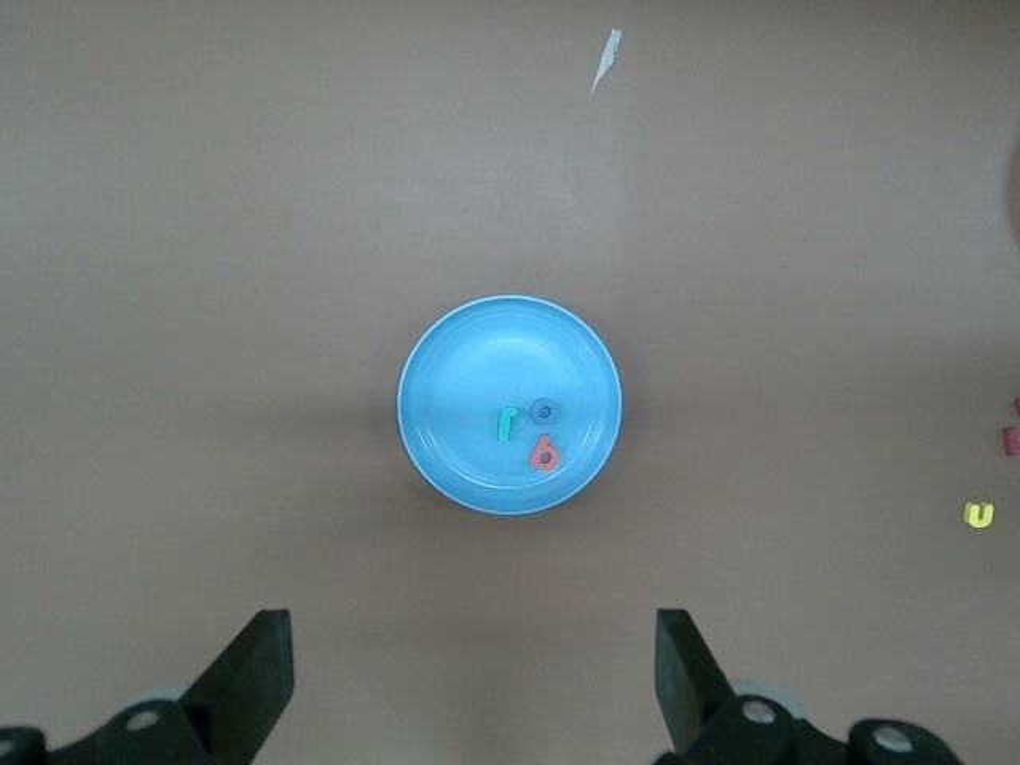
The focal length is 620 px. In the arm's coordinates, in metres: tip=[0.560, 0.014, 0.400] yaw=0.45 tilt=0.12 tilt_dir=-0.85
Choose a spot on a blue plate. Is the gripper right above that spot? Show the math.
Blue plate: pixel (462, 367)
Going straight down, the gripper lands at: (489, 369)
Offset right in the image ≈ -0.023 m
Offset up in the image ≈ 0.002 m
Image right, in the arm's axes = (cos(yaw), sin(yaw)) = (cos(0.45), sin(0.45)) = (0.900, 0.435)
Image up, in the arm's axes = (-sin(yaw), cos(yaw)) = (-0.435, 0.900)
Move = offset right * image right + offset up * image up = -0.023 * (0.900, 0.435) + 0.002 * (-0.435, 0.900) = (-0.022, -0.008) m
Goal = tip + move = (0.560, 0.014) + (-0.022, -0.008) = (0.538, 0.006) m
Distance to move = sqrt((-0.022)^2 + (-0.008)^2) = 0.023 m
Lined up (within 0.02 m)? 0.023 >= 0.02, so no
